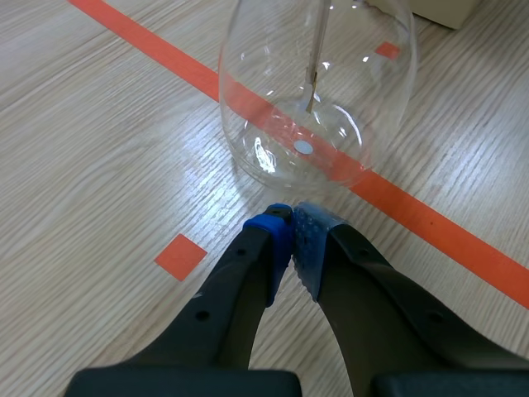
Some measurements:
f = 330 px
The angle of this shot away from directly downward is 28°.
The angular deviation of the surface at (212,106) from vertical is 90°.
